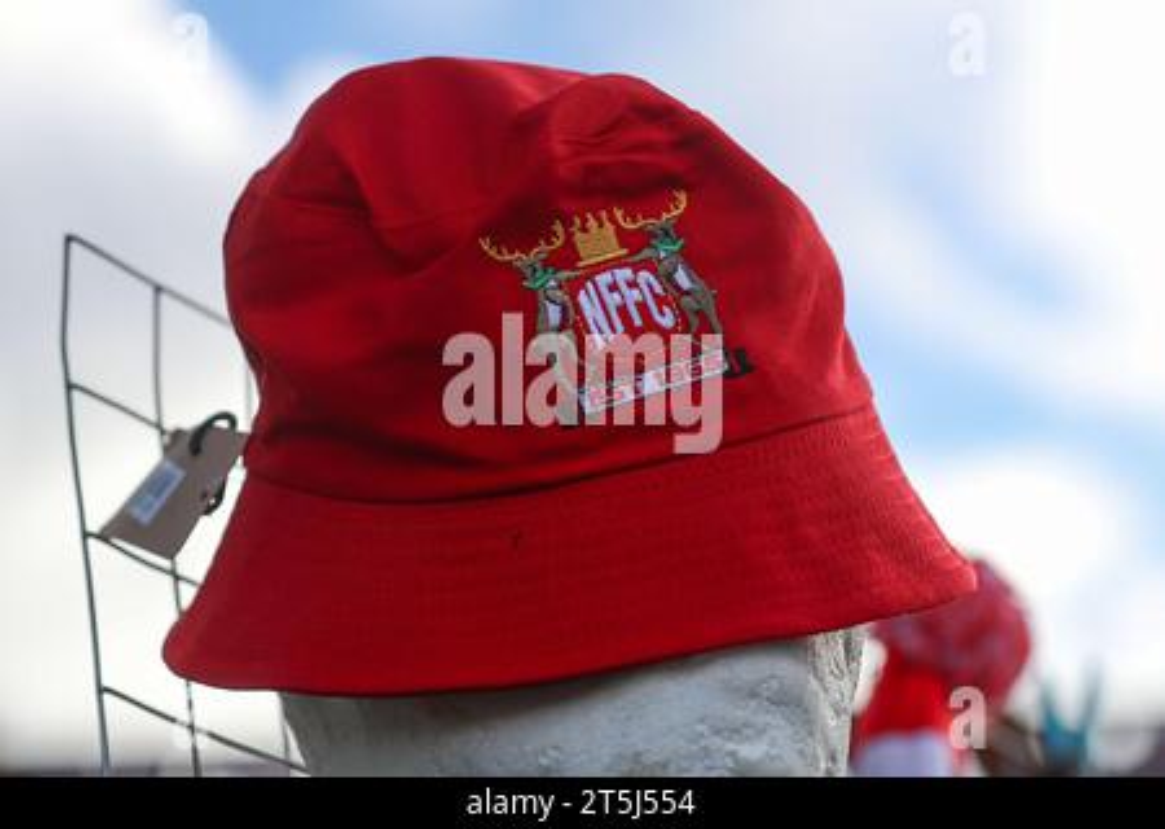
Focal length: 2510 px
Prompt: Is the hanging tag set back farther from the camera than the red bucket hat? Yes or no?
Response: yes

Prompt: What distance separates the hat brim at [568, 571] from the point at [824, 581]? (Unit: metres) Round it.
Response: roughly 0.09 m

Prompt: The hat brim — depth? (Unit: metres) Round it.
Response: roughly 0.84 m

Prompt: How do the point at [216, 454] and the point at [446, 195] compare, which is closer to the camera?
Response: the point at [446, 195]

